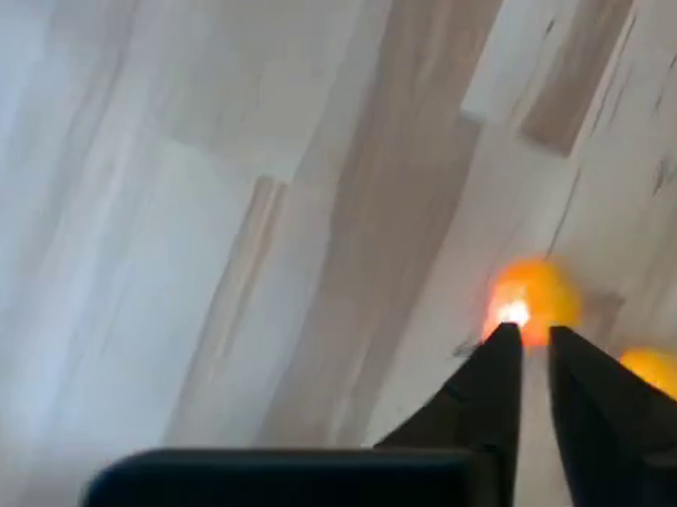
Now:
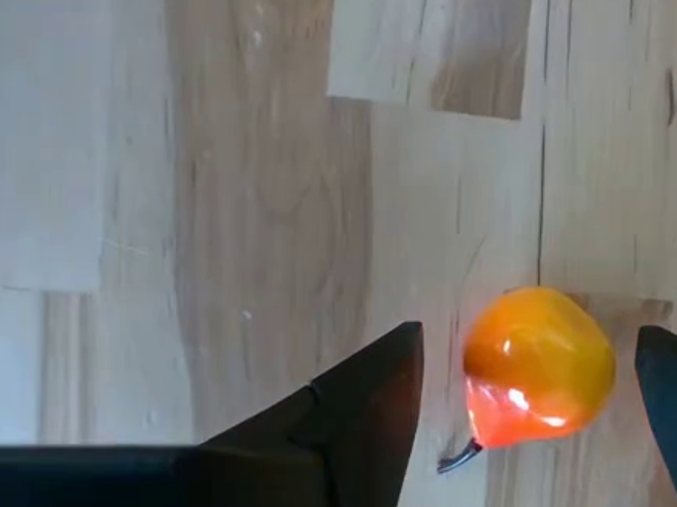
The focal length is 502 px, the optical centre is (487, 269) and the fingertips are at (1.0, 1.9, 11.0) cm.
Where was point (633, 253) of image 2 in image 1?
[610, 261]
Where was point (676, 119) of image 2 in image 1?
[661, 187]
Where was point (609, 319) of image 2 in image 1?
[585, 297]
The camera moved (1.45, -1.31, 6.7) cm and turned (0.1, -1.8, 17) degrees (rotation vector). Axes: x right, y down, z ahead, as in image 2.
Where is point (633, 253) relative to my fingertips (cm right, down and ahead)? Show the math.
Match in image 1: (610, 261)
Lens distortion: small
Corrected for the turn = (610, 261) rotated by (-0.1, 1.8, -17) degrees = (619, 224)
Shift in y = 224 - 253 = -29 px
Pixels from centre = 224 - 269 = -45 px
Depth = (focal length × move down - pixels from centre × move ahead) / shift = (502 × (-1.31) - (-45) × 6.7) / (-29) = (-657.62 - (-301.5)) / (-29) = -356.12 / (-29) = 12.3 cm
Right of the camera = (x - centre x) × depth / focal length = (633 - 487) × 12.3 / 502 = 3.6 cm
Down from the camera = (y - centre y) × depth / focal length = (253 - 269) × 12.3 / 502 = -0.4 cm
From the fingertips = (right, down, depth) - fingertips = (3.6, -0.4, 12.3) - (1.0, 1.9, 11.0) = (2.6, -2.3, 1.3) cm
Between the fingers? no
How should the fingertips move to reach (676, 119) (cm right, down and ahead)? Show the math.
Match in image 1: (661, 187)
Lens distortion: small
Corrected for the turn = (661, 187) rotated by (-0.1, 1.8, -17) degrees = (647, 137)
Shift in x = 647 - 676 = -29 px
Pixels from centre = 647 - 487 = 160 px
Depth = (focal length × move right - pixels from centre × move ahead) / shift = (502 × 1.45 - 160 × 6.7) / (-29) = (727.9 - 1072) / (-29) = -344.1 / (-29) = 11.9 cm
Right of the camera = (x - centre x) × depth / focal length = (676 - 487) × 11.9 / 502 = 4.5 cm
Down from the camera = (y - centre y) × depth / focal length = (119 - 269) × 11.9 / 502 = -3.6 cm
From the fingertips = (right, down, depth) - fingertips = (4.5, -3.6, 11.9) - (1.0, 1.9, 11.0) = (3.5, -5.5, 0.9) cm
Between the fingers? no
